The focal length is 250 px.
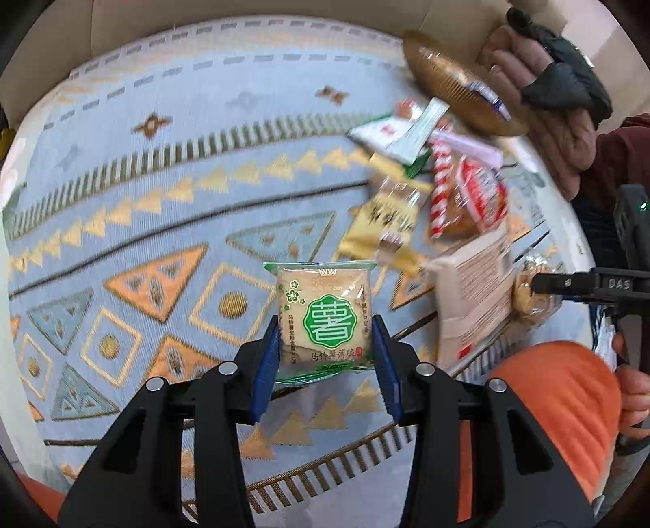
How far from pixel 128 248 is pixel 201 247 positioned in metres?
0.057

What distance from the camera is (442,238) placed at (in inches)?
8.45

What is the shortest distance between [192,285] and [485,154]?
29.9 centimetres

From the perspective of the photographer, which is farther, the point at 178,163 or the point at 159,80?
the point at 159,80

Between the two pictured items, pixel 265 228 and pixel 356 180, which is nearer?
pixel 265 228

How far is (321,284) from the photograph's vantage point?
0.098 metres

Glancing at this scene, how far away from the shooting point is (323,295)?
3.79 inches

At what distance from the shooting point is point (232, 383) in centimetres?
6.5

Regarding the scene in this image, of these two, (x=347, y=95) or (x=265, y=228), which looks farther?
(x=347, y=95)

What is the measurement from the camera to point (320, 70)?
254 mm

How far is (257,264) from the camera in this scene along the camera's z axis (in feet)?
0.524

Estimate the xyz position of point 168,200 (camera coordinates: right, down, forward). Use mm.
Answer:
(-113, -44, 153)

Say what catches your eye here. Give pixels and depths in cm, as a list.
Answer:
- blue patterned cloth (171,195): 15.4 cm
- green-sealed potato crisp packet (323,321): 9.4 cm
- white sachet (390,134): 21.4 cm
- golden bowl (455,98): 24.7 cm
- yellow packet (386,219): 18.0 cm

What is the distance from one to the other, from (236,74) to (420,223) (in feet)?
0.853

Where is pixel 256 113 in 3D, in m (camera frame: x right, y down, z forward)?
(-0.065, -0.140, 0.202)

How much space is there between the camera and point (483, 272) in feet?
0.540

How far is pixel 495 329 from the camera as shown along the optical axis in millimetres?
201

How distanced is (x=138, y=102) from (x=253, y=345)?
0.282 m
